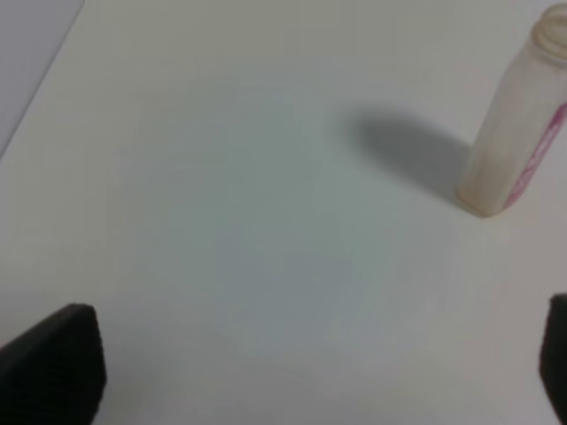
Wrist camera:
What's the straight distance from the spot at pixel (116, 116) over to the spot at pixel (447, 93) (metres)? approximately 0.291 m
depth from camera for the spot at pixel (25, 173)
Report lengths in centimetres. approximately 42.4 cm
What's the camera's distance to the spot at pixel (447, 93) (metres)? approximately 0.481 m
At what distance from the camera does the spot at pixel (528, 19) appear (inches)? approximately 22.0 in
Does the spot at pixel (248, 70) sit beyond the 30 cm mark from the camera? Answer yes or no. yes
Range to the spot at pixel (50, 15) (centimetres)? approximately 51.2 cm
